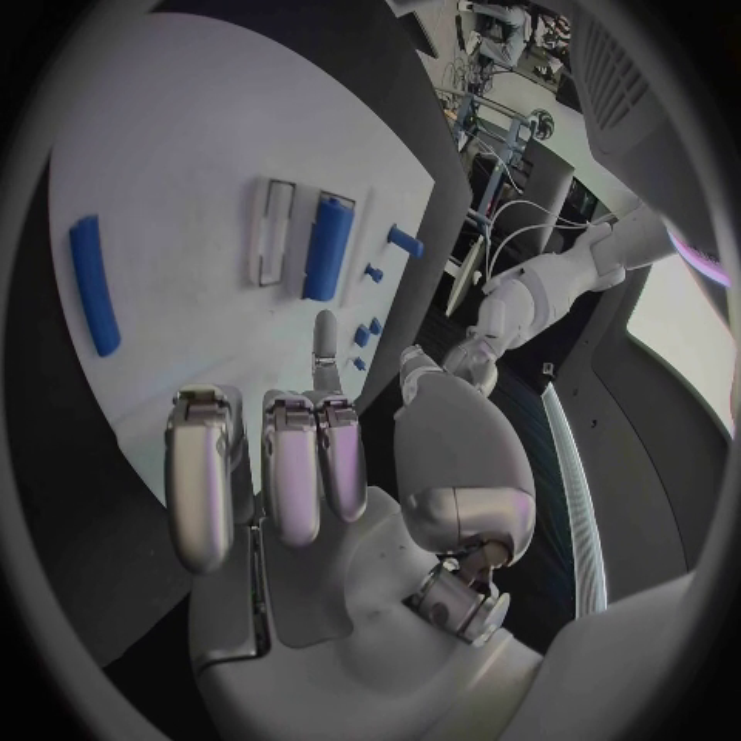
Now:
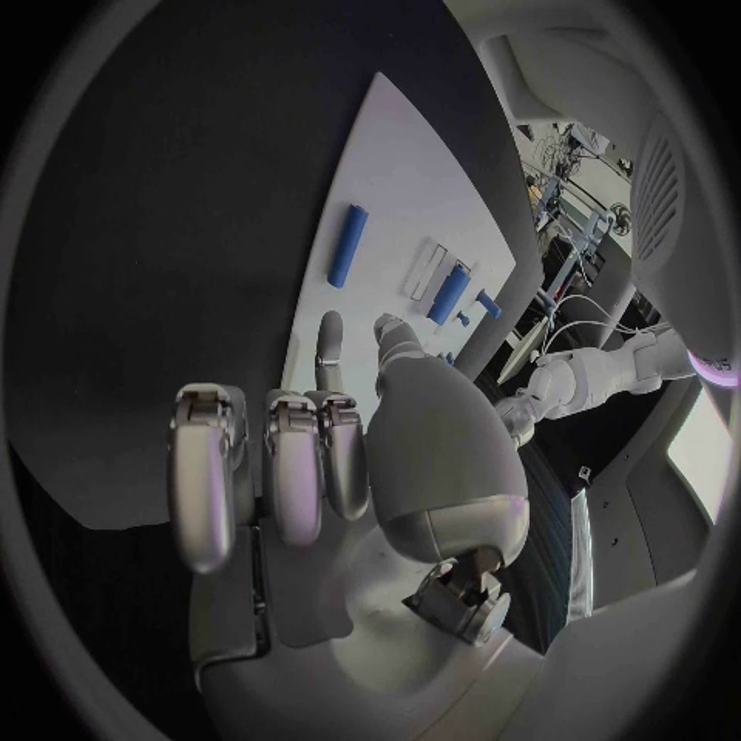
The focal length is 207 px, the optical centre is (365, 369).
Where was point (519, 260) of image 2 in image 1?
[440, 178]
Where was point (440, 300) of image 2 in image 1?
[316, 266]
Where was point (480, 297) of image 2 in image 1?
[393, 236]
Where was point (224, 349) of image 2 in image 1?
[68, 483]
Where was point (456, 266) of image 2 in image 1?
[324, 202]
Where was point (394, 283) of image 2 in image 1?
[228, 278]
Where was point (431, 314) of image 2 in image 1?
[309, 292]
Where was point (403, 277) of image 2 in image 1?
[241, 261]
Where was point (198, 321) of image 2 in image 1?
out of view
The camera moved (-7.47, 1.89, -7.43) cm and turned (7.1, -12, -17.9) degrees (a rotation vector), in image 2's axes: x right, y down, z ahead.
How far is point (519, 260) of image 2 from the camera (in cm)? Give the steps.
Same point in image 1: (440, 178)
Lens distortion: too large to triangulate
Depth ≈ 33.6 cm
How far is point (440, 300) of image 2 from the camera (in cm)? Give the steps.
Same point in image 1: (316, 266)
Lens distortion: too large to triangulate
Depth ≈ 22.4 cm
